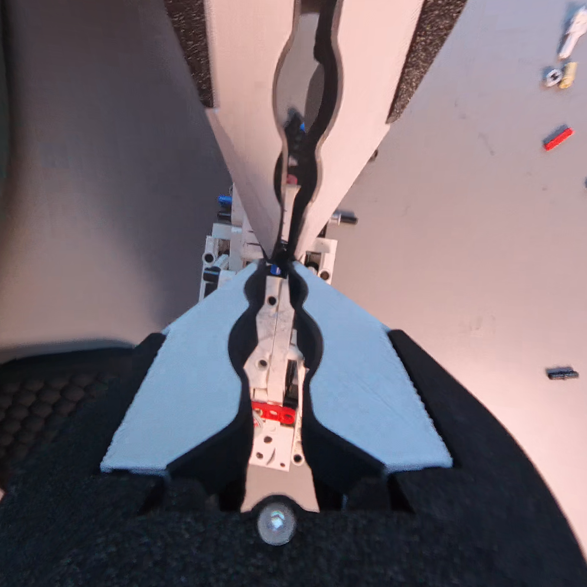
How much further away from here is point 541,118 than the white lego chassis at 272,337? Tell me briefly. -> Close to 5.0 cm.
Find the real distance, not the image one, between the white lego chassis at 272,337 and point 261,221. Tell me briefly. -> Around 6.0 cm, point to point.
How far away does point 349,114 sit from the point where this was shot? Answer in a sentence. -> Its depth is about 11.7 cm.
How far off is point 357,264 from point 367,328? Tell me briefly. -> ~15.2 cm
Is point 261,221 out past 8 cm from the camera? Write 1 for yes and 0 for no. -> 1
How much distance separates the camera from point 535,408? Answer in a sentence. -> I'd estimate 24.5 cm.
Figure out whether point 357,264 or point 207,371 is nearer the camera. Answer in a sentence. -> Point 207,371 is nearer.
